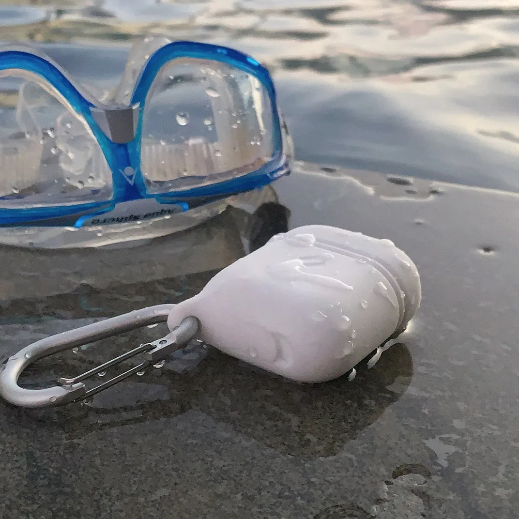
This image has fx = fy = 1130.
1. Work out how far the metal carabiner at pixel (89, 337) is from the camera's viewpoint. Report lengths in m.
0.298 m
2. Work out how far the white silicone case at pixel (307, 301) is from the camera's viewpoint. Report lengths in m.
0.276 m
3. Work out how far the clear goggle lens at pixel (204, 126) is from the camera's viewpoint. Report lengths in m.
0.410 m
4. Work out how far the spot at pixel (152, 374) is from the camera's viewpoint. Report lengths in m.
0.293 m
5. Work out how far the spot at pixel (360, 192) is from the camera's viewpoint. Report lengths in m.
0.419 m
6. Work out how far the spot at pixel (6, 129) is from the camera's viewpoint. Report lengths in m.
0.408 m
